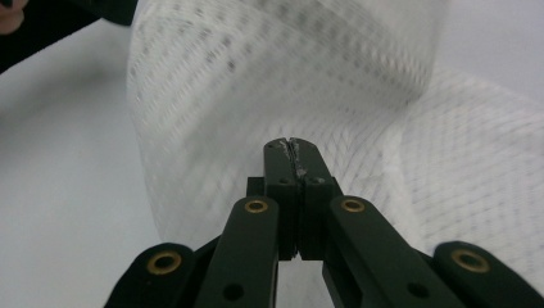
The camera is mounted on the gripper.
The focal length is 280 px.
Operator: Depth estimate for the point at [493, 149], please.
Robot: 149 mm
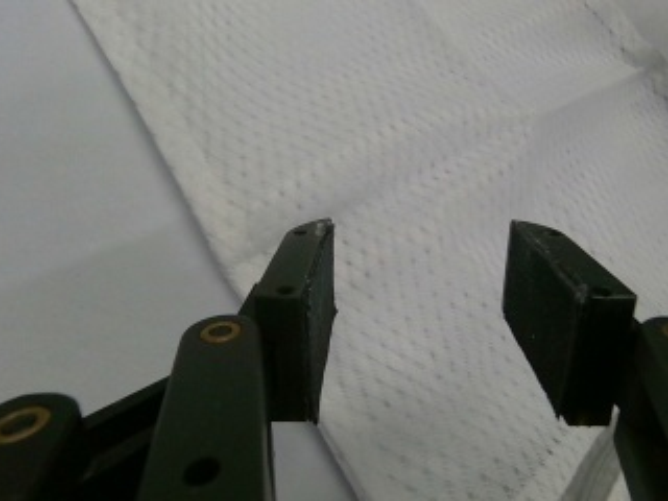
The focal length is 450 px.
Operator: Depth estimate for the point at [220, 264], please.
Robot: 144 mm
